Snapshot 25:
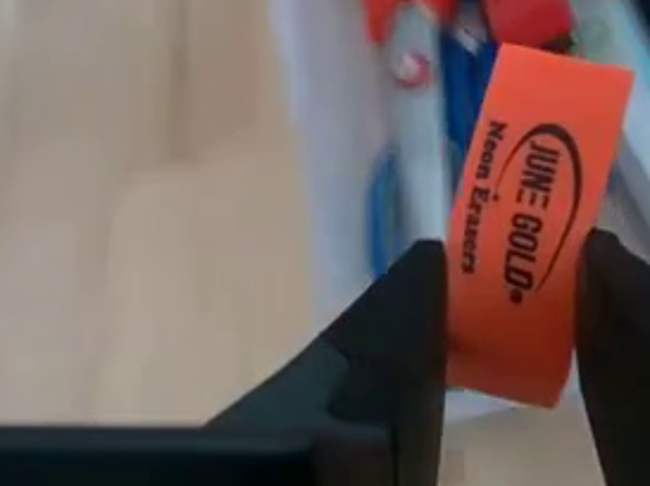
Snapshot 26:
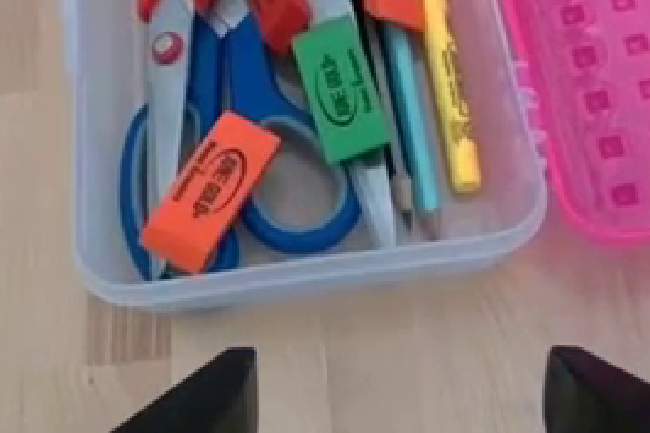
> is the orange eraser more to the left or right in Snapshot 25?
Right.
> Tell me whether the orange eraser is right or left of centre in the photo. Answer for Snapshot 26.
Left.
